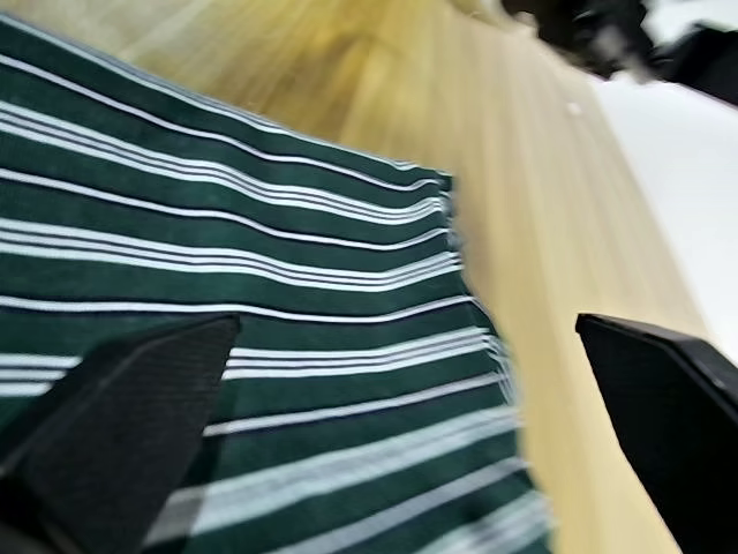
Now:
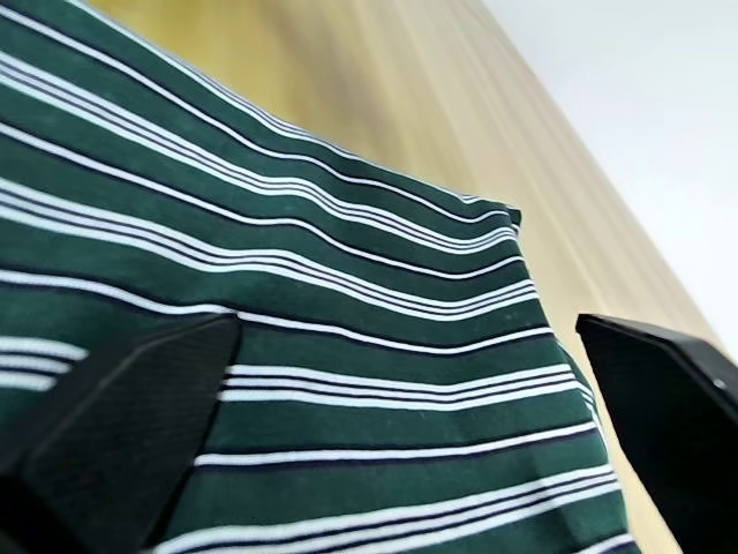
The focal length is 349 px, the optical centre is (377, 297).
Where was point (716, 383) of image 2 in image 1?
on the gripper
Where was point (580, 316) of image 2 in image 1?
on the gripper
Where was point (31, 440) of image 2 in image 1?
on the gripper
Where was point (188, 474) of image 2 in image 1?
on the gripper
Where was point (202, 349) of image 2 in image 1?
on the gripper
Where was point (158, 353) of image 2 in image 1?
on the gripper
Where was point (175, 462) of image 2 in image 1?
on the gripper
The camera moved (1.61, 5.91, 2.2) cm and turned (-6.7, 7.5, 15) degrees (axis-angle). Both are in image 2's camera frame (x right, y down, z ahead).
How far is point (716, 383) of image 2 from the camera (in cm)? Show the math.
Match in image 1: it moves with the camera, so can't triangulate
Estimated depth ≈ 5.3 cm
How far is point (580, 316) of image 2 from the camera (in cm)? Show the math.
Match in image 1: it moves with the camera, so can't triangulate
Estimated depth ≈ 9.1 cm
